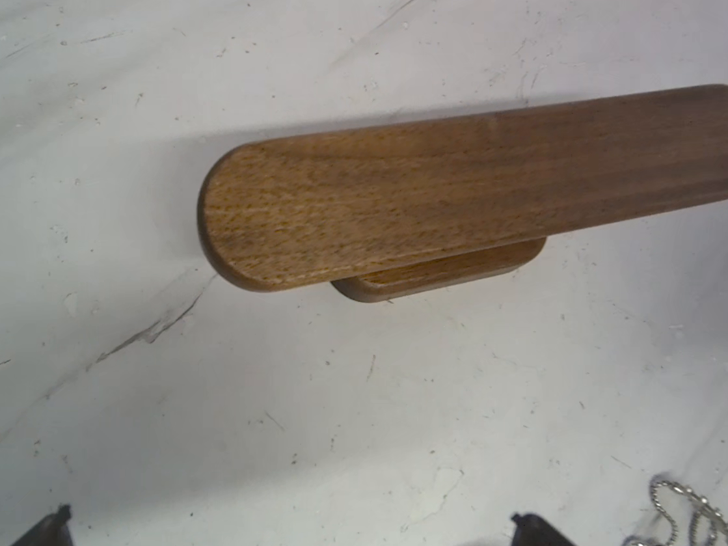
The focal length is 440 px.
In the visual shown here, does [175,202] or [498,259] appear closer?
[175,202]

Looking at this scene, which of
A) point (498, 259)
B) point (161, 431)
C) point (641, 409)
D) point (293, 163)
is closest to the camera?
point (293, 163)

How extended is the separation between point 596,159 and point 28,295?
0.256m

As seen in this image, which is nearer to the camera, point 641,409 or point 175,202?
point 175,202

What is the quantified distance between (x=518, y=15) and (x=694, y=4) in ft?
0.541

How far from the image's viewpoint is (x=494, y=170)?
179 millimetres

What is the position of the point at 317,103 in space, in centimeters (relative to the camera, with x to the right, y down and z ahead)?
(-3.0, -9.5, 26.7)

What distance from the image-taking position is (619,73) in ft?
1.151

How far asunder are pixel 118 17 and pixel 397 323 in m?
0.232

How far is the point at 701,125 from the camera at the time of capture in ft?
0.717

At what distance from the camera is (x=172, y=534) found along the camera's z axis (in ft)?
0.576

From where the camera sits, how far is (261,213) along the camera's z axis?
14.4 centimetres

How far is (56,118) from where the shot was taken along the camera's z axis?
0.215 m

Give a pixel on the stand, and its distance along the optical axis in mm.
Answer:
(480, 184), 176 mm

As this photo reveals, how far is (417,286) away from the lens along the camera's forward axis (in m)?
0.236

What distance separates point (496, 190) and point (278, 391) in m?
0.127

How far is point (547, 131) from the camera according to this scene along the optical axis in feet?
0.620

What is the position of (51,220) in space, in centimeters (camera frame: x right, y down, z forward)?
(-15.6, -2.4, 19.8)
